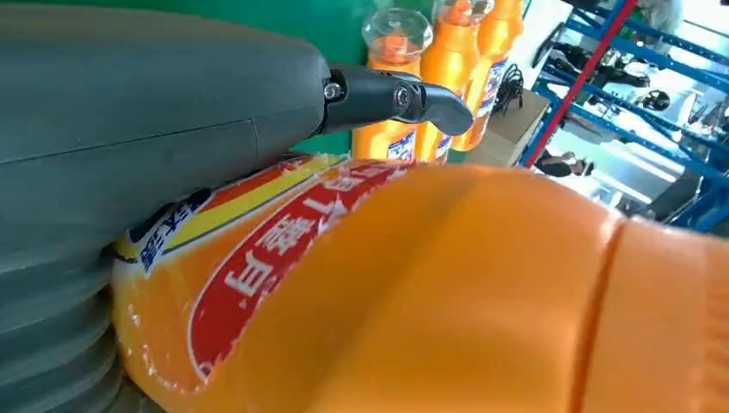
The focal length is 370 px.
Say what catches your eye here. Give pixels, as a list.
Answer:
- held bottle [430, 301]

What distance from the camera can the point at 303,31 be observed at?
0.958 feet

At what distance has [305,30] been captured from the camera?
0.294m

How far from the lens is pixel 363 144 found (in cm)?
40.3
